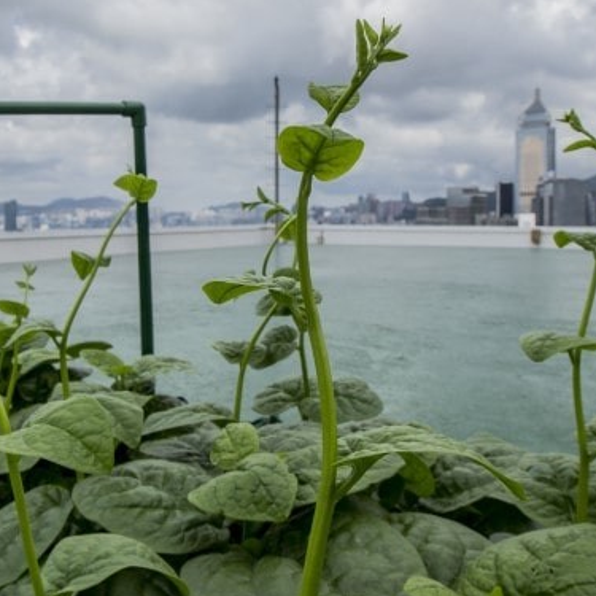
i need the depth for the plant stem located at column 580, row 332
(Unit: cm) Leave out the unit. 60.2
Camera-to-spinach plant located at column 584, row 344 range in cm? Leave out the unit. 55.9
